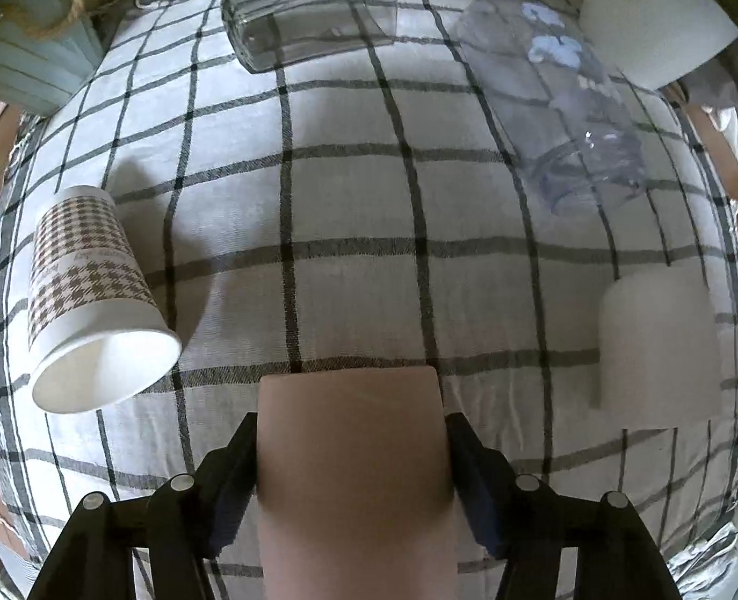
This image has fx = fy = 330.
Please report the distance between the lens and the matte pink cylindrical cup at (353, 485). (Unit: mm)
78
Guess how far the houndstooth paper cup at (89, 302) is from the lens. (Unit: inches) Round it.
3
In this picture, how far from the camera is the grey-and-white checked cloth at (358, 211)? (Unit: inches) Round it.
6
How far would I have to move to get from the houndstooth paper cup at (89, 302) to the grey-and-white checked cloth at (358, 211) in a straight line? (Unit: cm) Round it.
12
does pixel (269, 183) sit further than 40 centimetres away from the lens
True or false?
False
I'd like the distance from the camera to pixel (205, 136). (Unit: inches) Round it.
6
